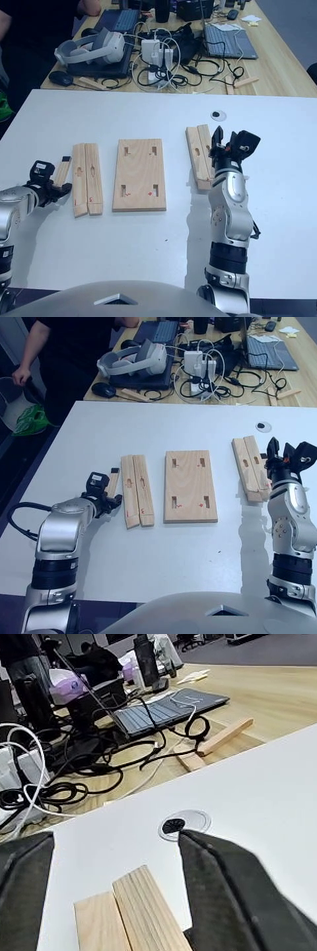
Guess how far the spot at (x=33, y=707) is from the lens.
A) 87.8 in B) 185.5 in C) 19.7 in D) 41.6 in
D) 41.6 in
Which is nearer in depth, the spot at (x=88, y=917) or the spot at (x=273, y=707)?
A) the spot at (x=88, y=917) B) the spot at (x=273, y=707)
A) the spot at (x=88, y=917)
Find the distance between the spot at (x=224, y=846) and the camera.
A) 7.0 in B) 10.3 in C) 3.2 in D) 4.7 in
C) 3.2 in
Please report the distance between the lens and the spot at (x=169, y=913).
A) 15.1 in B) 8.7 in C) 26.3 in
B) 8.7 in
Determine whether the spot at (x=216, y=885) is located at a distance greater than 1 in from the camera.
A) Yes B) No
A) Yes
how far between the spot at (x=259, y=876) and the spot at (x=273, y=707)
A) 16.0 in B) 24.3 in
B) 24.3 in
